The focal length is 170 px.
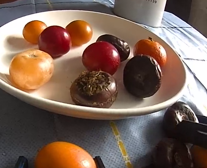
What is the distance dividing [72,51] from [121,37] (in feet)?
0.352

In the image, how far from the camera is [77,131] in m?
0.141

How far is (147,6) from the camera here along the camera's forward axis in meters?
0.395

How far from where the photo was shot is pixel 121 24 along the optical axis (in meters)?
0.302

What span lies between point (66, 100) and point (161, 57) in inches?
5.24

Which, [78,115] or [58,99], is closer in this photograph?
[78,115]

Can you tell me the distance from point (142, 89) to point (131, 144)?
55mm

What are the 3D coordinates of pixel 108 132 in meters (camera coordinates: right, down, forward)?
(0.005, 0.042, 0.148)

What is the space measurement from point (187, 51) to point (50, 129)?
360 millimetres

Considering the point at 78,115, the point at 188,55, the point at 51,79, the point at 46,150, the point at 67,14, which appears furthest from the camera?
the point at 188,55

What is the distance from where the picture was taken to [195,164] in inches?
4.73

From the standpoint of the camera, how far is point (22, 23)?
9.46 inches

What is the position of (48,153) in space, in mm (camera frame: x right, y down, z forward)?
(-32, 41, 91)

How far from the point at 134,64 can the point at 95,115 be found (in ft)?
0.254

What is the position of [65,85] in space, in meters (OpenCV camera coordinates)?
(-0.038, 0.001, 0.171)

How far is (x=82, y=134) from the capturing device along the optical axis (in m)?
0.140

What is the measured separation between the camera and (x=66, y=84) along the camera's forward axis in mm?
173

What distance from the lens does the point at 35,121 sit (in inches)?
5.51

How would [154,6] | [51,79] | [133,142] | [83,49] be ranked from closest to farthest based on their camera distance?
[133,142] → [51,79] → [83,49] → [154,6]

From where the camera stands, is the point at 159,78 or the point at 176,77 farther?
the point at 176,77

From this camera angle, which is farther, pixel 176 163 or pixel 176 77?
pixel 176 77

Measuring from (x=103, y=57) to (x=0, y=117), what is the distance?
0.116m

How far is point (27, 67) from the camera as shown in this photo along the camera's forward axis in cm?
13.3
